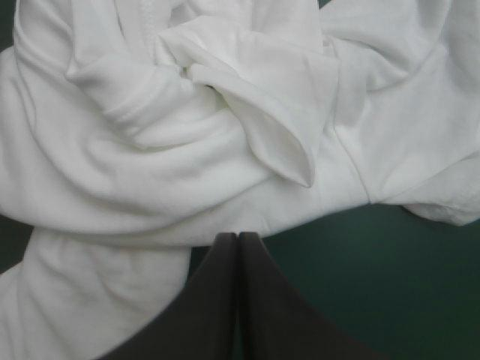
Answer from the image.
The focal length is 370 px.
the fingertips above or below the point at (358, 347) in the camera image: above
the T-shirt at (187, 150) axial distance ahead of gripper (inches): 2.3
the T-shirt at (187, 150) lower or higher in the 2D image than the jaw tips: higher
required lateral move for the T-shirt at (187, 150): left
